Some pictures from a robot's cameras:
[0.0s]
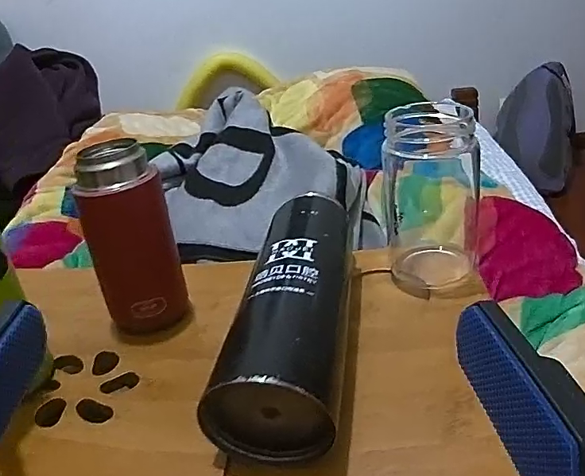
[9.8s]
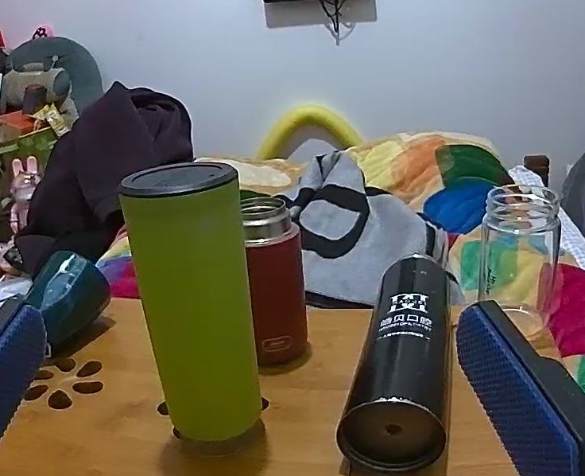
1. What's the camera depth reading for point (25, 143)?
63.4 inches
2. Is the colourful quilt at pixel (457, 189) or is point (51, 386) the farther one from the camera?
the colourful quilt at pixel (457, 189)
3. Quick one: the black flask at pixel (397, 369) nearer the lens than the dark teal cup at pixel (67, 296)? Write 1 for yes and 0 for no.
1
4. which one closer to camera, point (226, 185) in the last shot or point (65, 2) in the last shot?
point (226, 185) in the last shot
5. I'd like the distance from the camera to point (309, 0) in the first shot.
64.1 inches
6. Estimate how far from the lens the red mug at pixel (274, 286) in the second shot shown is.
14.6 inches
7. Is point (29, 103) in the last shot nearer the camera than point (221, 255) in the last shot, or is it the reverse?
point (221, 255) in the last shot
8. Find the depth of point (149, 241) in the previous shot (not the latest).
12.2 inches
